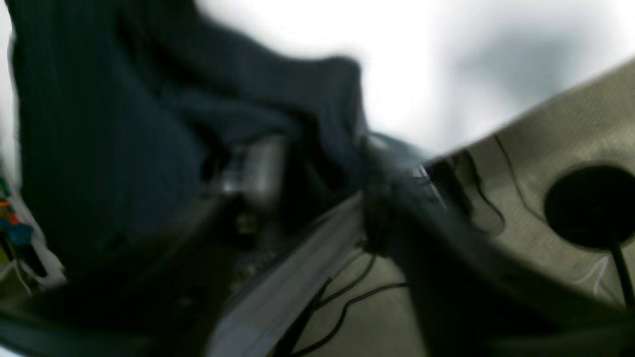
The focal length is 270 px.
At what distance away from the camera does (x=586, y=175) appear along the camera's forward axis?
586 mm

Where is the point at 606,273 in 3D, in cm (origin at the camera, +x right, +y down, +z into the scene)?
(67.3, 22.1, 62.1)

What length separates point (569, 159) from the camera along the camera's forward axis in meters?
0.593

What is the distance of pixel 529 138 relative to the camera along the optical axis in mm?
617

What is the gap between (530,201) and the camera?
65.5 centimetres

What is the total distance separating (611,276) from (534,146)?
0.356m

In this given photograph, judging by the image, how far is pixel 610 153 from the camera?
55.5 centimetres

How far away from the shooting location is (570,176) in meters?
0.599

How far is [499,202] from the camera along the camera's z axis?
69.0 centimetres

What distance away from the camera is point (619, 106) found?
0.529 metres

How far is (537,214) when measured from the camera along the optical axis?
2.150 ft

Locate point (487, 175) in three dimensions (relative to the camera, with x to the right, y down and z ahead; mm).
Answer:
(427, -8, 682)

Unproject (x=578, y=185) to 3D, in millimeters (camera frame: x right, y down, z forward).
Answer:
(579, 14, 597)
